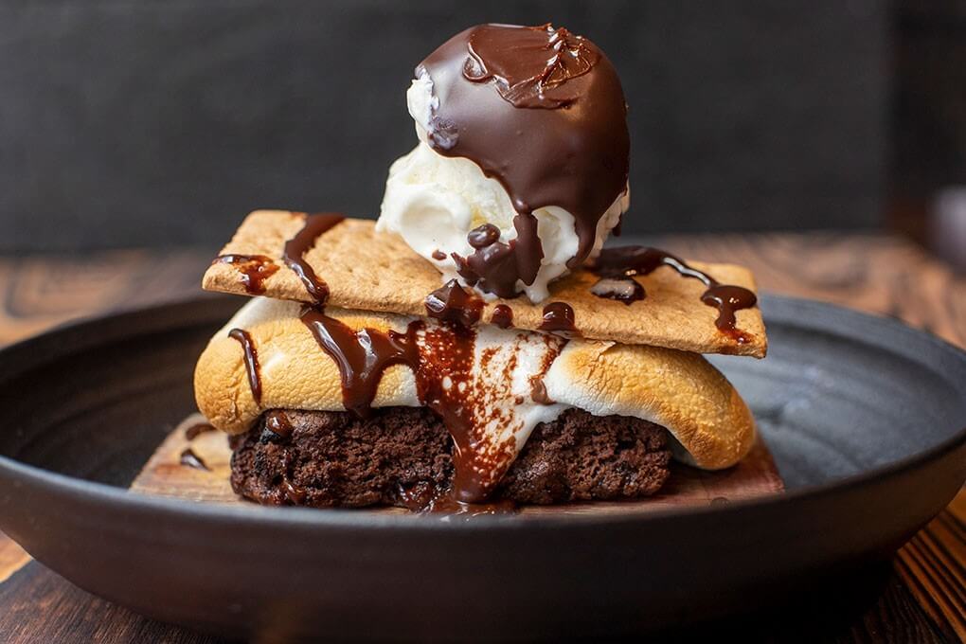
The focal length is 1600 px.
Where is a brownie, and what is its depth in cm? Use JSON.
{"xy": [425, 457], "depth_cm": 36.7}
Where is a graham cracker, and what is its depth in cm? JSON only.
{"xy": [415, 277], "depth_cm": 36.3}
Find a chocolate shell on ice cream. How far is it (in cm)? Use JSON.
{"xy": [530, 134], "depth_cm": 34.6}
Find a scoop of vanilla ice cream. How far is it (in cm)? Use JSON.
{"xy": [471, 205], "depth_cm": 35.5}
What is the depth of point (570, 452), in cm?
36.8
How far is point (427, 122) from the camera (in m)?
0.354
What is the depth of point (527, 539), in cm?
28.5
